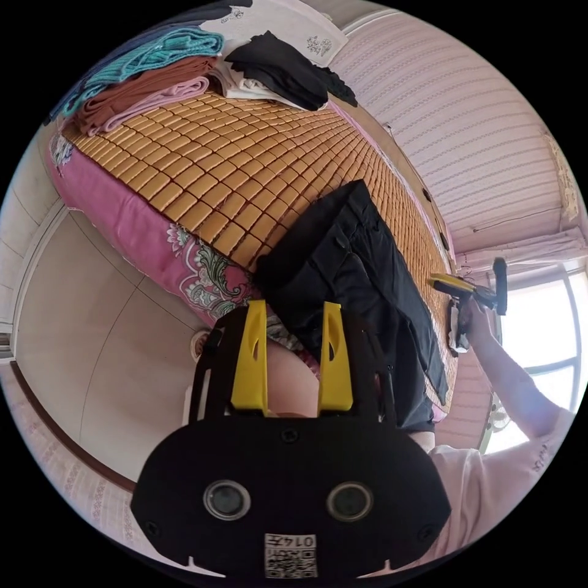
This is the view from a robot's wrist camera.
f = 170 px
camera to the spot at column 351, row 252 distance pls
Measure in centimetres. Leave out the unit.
25.7
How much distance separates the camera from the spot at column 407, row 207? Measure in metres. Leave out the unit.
0.571
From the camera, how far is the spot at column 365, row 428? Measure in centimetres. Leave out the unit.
4.7
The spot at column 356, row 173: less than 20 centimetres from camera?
No.
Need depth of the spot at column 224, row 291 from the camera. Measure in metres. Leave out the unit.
0.185
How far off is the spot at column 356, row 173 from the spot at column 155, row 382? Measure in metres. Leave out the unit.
0.945
